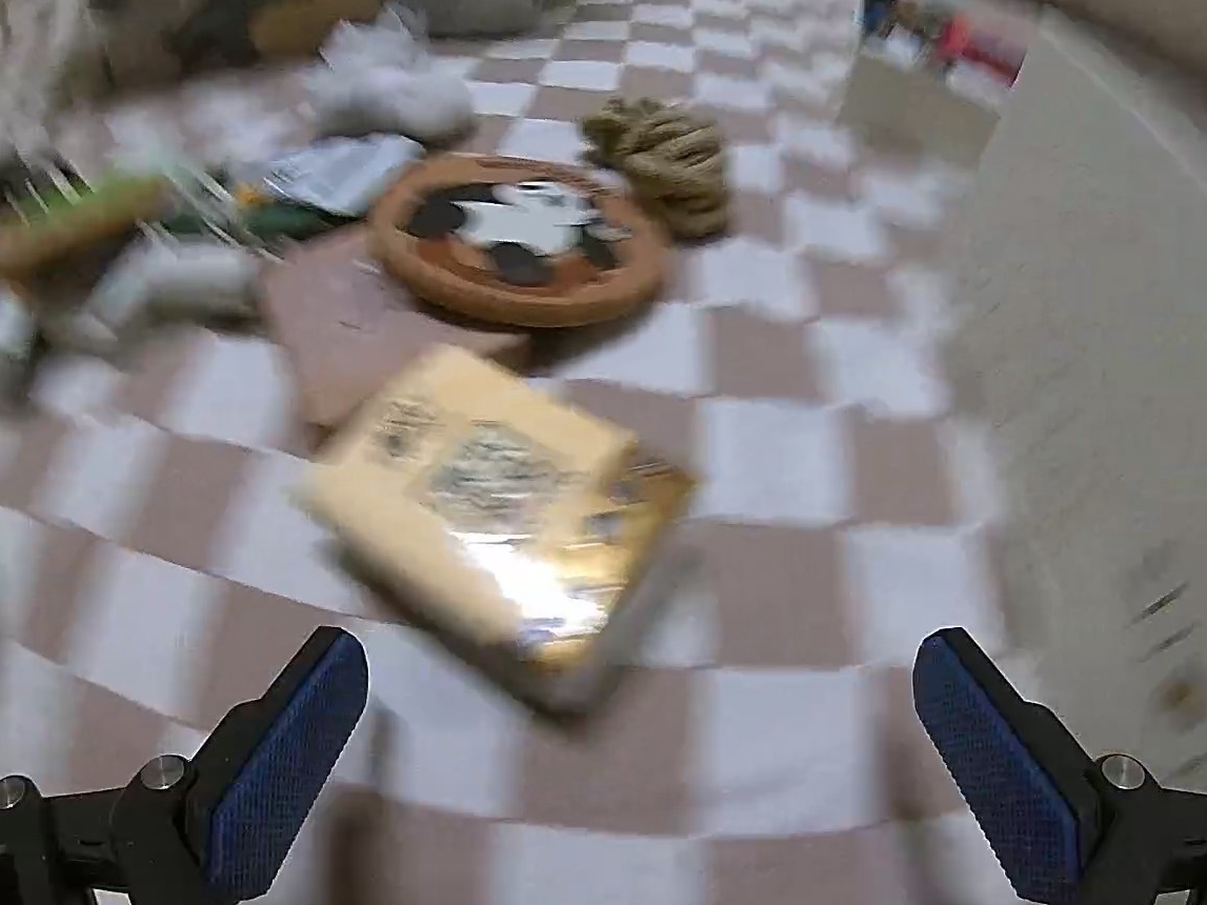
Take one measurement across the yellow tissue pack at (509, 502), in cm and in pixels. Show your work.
Actual size ≈ 5.5 cm
Opposite edges: (429, 621), (575, 406)
Apparent size = √((575 − 429)² + (621 − 406)²) = 260 px
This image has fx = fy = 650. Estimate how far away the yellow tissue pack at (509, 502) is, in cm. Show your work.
Distance from the camera = focal length × actual size ÷ apparent size = 650 × 5.5 ÷ 260 = 13.8 cm
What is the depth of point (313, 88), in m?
0.23
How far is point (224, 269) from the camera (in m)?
0.17
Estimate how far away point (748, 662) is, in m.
0.14
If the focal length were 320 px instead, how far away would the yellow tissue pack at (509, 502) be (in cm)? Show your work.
Distance from the camera = focal length × actual size ÷ apparent size = 320 × 5.5 ÷ 260 = 6.8 cm
